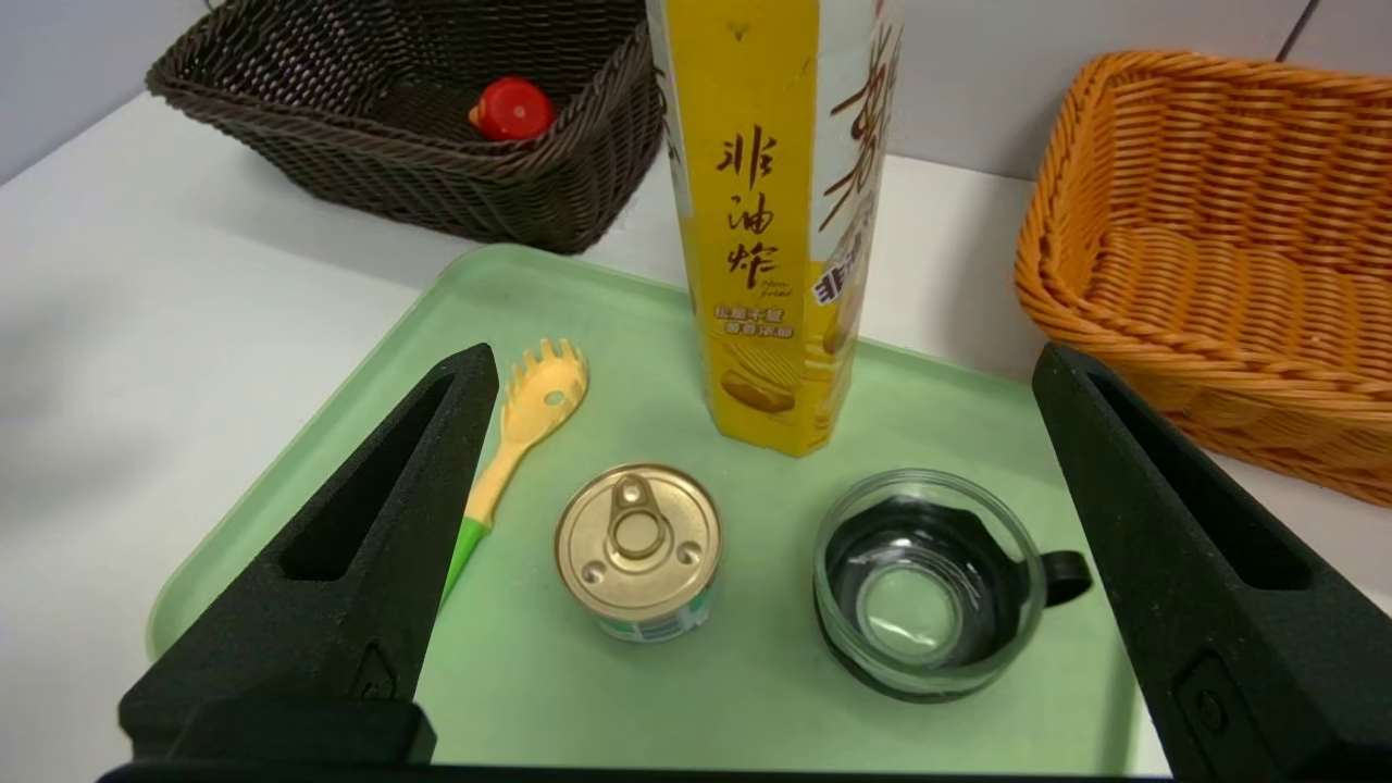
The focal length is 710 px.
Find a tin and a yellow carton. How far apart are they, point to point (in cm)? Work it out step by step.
Tin: pixel (639, 539), depth ≈ 27.5 cm
Yellow carton: pixel (775, 66), depth ≈ 17.2 cm
Gap in the image plane ≈ 14.3 cm
Depth gap = 27.5 − 17.2 = 10.3 cm
Total distance = √(gap in the image plane² + depth gap²) = √(14.3² + 10.3²) = 17.6 cm
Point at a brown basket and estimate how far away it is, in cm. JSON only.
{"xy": [340, 83], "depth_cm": 51.3}
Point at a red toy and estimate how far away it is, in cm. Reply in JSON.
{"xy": [514, 112], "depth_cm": 44.7}
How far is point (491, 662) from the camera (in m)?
0.29
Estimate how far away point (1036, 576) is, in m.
0.23
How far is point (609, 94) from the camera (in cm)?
34.5
